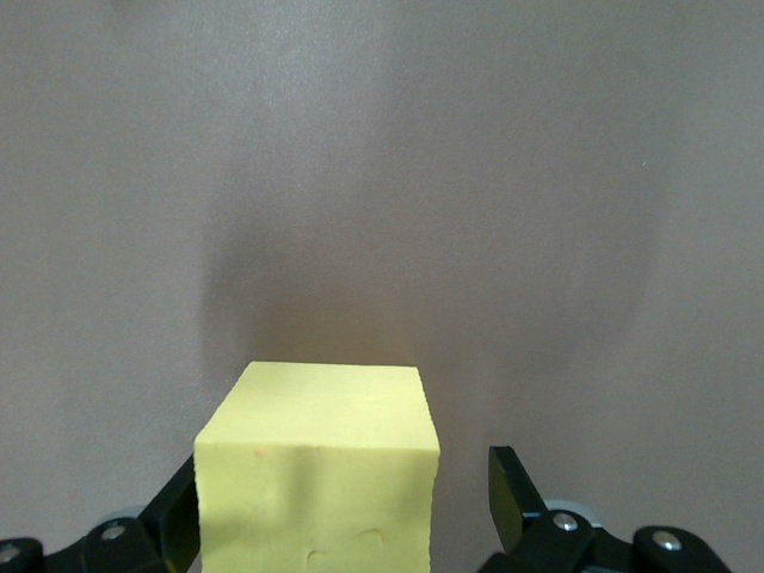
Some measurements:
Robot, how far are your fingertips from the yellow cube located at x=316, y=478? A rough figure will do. Approximately 5 centimetres.
